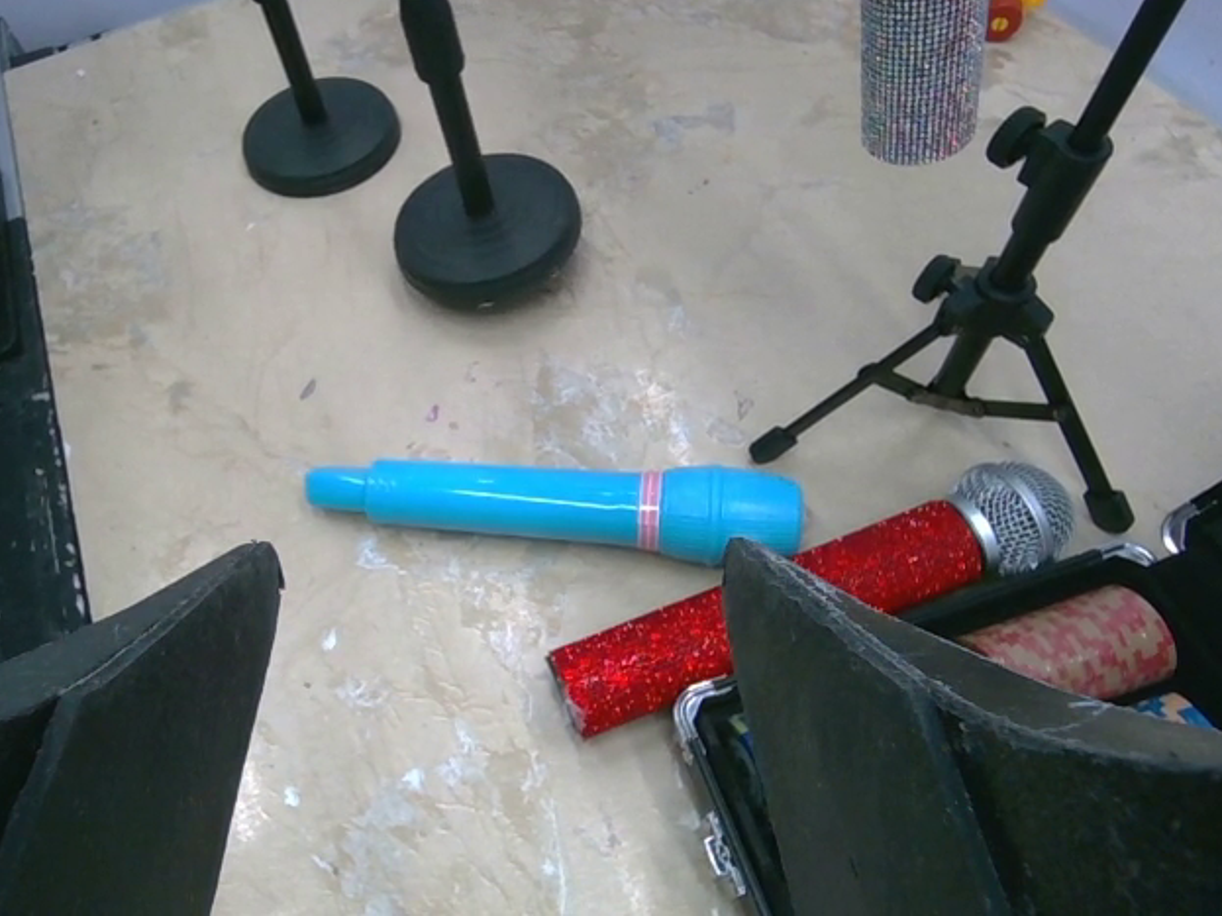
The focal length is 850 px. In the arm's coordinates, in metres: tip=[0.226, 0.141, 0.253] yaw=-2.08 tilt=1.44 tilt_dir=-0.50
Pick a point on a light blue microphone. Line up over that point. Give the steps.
Light blue microphone: at (673, 512)
Going straight down, the gripper lands at: (560, 868)
Offset right in the picture ≈ 0.058 m
Offset up in the picture ≈ 0.133 m
Picture right, in the arm's axes = (cos(yaw), sin(yaw)) = (cos(-2.08), sin(-2.08)) = (-0.487, -0.873)
Picture up, in the arm's axes = (-sin(yaw), cos(yaw)) = (0.873, -0.487)
Move = offset right × picture right + offset up × picture up = 0.058 × (-0.487, -0.873) + 0.133 × (0.873, -0.487) = (0.088, -0.115) m
Goal = tip + move = (0.226, 0.141) + (0.088, -0.115) = (0.314, 0.026) m
Length of the move = √(0.088² + (-0.115)²) = 0.145 m
Lined up already (within 0.02 m)? 0.145 ≥ 0.02, so no
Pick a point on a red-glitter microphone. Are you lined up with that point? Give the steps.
Red-glitter microphone: at (997, 528)
Going straight down, the gripper lands at: (560, 868)
Offset right in the picture ≈ 0.188 m
Offset up in the picture ≈ 0.114 m
Picture right, in the arm's axes = (cos(yaw), sin(yaw)) = (cos(-2.08), sin(-2.08)) = (-0.487, -0.873)
Picture up, in the arm's axes = (-sin(yaw), cos(yaw)) = (0.873, -0.487)
Move = offset right × picture right + offset up × picture up = 0.188 × (-0.487, -0.873) + 0.114 × (0.873, -0.487) = (0.008, -0.220) m
Goal = tip + move = (0.226, 0.141) + (0.008, -0.220) = (0.234, -0.079) m
Length of the move = √(0.008² + (-0.220)²) = 0.220 m
Lined up (within 0.02 m)? 0.220 ≥ 0.02, so no
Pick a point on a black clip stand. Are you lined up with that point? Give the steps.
Black clip stand: at (991, 308)
Going straight down, the gripper lands at: (560, 868)
Offset right in the picture ≈ 0.190 m
Offset up in the picture ≈ 0.186 m
Picture right, in the arm's axes = (cos(yaw), sin(yaw)) = (cos(-2.08), sin(-2.08)) = (-0.487, -0.873)
Picture up, in the arm's axes = (-sin(yaw), cos(yaw)) = (0.873, -0.487)
Move = offset right × picture right + offset up × picture up = 0.190 × (-0.487, -0.873) + 0.186 × (0.873, -0.487) = (0.070, -0.256) m
Goal = tip + move = (0.226, 0.141) + (0.070, -0.256) = (0.296, -0.115) m
Length of the move = √(0.070² + (-0.256)²) = 0.265 m
Lined up (within 0.02 m)? 0.265 ≥ 0.02, so no
